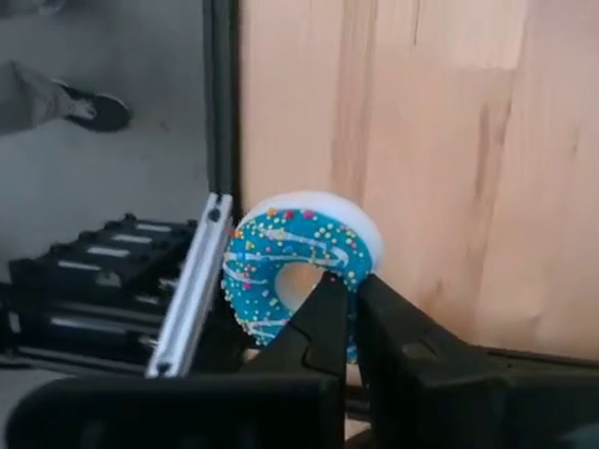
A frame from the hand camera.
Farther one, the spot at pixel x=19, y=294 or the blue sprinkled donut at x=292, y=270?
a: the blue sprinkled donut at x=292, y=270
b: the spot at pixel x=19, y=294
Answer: b
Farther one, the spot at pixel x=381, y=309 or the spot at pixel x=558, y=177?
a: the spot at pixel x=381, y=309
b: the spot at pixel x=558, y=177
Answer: b
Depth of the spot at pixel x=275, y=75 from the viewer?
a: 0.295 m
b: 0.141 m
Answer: a
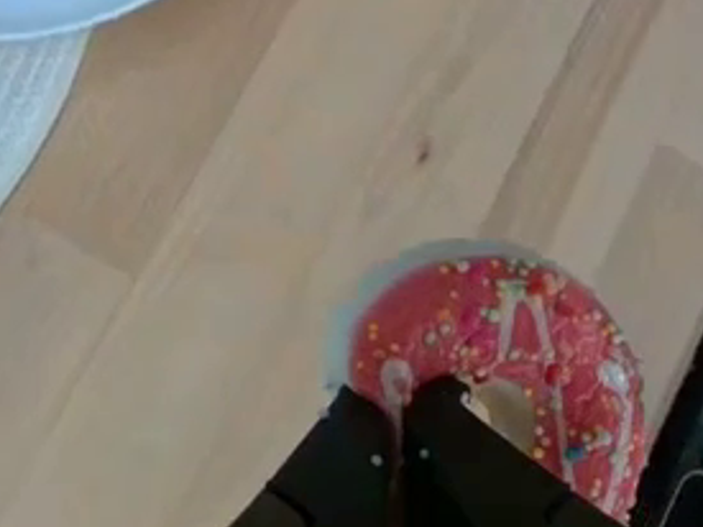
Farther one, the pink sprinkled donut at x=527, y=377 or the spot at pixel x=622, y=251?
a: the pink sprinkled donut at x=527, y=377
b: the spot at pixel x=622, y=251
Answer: b
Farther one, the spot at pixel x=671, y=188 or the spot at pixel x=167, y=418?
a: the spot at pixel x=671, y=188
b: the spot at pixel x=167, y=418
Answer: a
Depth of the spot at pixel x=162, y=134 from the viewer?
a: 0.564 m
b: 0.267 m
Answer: b
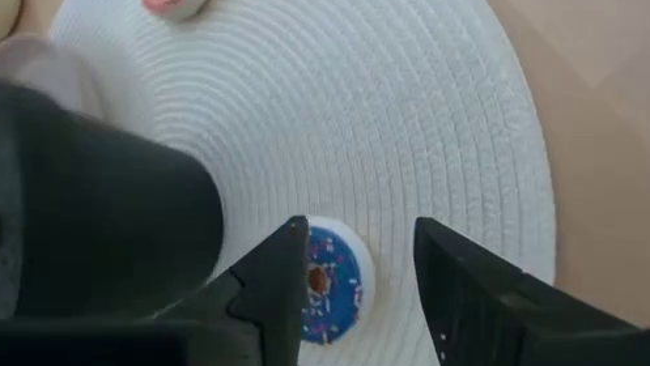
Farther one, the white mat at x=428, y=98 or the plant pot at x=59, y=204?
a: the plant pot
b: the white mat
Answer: b
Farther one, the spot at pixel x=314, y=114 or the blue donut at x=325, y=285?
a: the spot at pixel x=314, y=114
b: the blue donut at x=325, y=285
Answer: a
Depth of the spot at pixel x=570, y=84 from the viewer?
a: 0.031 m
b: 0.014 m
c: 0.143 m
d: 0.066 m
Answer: c
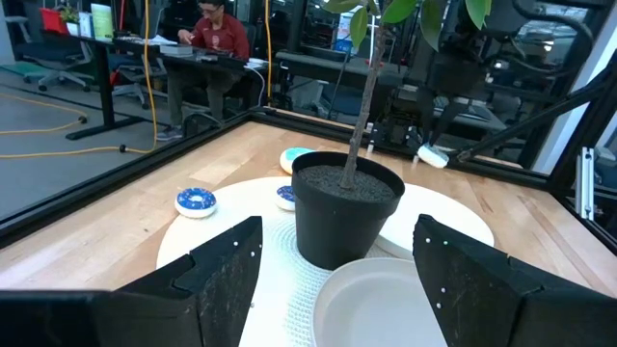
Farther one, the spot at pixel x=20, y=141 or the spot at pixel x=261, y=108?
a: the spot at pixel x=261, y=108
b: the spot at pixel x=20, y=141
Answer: b
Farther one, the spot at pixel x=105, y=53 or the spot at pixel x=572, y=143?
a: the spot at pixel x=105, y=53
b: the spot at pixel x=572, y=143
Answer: a
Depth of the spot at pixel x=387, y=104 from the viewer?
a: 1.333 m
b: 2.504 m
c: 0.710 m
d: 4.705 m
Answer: c
